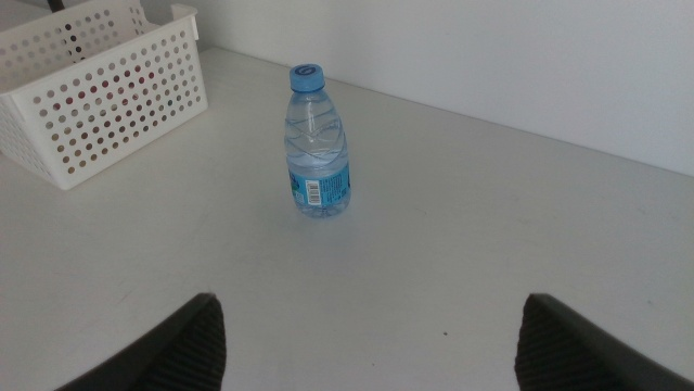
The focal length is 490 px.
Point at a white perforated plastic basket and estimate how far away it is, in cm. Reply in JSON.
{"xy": [102, 87], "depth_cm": 58.6}
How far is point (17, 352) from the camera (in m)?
0.433
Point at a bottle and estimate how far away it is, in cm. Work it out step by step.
Pixel: (315, 131)
Opposite edges: (307, 64), (323, 216)
Size in the image = sqrt((323 - 307)**2 + (216 - 64)**2) = 153 px
True size ~ 16.3 cm
Depth = focal length * true size / size in the image = 490 * 16.3 / 153 = 52.2 cm
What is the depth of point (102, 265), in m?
0.511
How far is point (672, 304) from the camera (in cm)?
43.5
